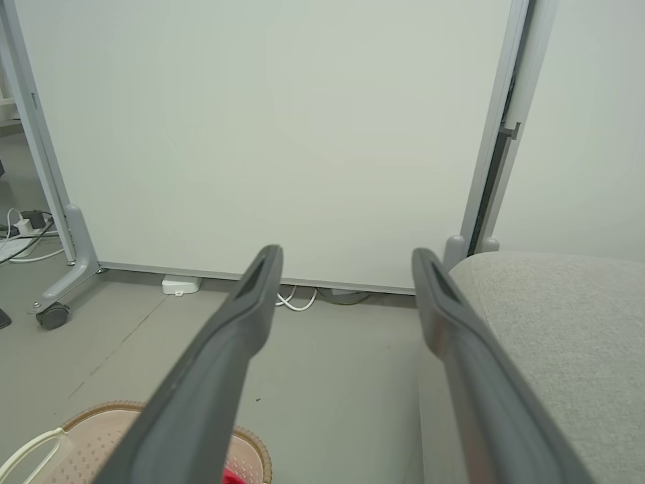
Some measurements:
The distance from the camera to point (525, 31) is 54.0 centimetres.
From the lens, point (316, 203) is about 75.0 centimetres away.
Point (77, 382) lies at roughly 67.8 centimetres from the camera.
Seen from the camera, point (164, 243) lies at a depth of 86.4 centimetres.
